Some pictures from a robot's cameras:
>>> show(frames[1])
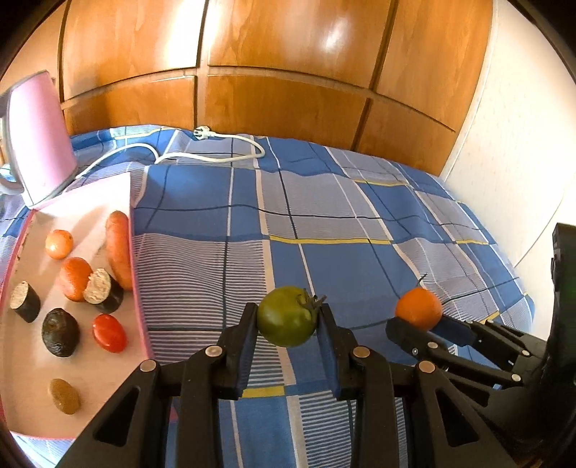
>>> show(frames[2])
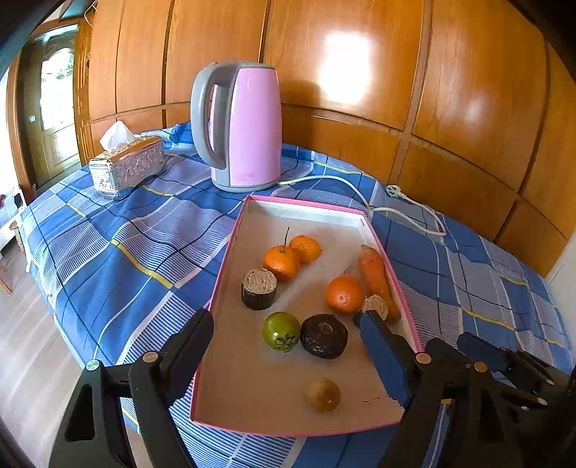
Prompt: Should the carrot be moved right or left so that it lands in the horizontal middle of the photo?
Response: left

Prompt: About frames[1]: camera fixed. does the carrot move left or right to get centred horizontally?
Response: right

